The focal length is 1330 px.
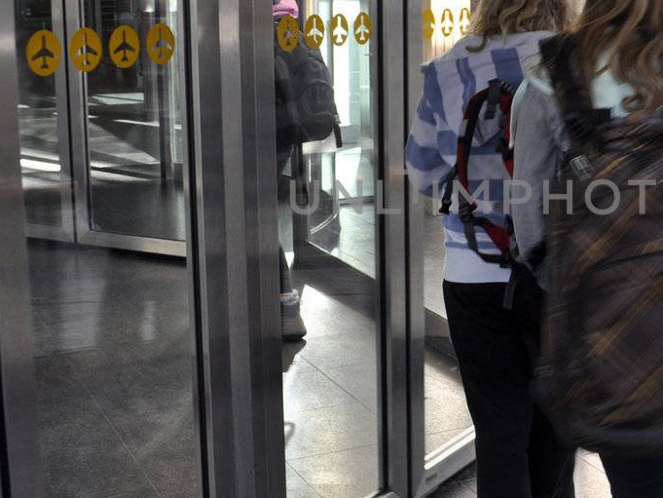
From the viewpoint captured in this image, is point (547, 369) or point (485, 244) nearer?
point (547, 369)

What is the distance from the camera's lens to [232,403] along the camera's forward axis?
10.7 feet

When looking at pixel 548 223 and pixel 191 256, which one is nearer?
pixel 548 223

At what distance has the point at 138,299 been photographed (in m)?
3.06

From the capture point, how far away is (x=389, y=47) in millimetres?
3720

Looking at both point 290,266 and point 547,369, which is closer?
point 547,369

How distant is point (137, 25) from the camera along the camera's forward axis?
293 cm

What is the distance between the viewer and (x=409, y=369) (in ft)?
13.1

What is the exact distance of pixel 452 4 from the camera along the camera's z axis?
4130 mm

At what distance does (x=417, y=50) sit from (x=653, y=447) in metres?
1.78

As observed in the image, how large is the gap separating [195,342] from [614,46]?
128 cm

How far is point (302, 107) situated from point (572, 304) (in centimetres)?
130

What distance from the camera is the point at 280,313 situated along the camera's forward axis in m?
3.34

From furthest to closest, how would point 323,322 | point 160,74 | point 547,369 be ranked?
point 323,322 → point 160,74 → point 547,369

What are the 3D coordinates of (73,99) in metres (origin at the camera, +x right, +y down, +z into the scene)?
(-0.51, -0.30, 2.75)

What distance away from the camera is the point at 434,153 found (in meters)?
3.09

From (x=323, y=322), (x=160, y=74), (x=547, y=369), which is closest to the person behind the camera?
(x=547, y=369)

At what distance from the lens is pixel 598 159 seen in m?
2.31

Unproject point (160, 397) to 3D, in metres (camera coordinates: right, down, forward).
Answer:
(-0.39, 0.34, 3.16)

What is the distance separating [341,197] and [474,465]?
4.36 feet

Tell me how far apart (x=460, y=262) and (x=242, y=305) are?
0.53m

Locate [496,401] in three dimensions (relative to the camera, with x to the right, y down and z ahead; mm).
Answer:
(401, 371, 3240)

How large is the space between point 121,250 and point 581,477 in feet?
6.43
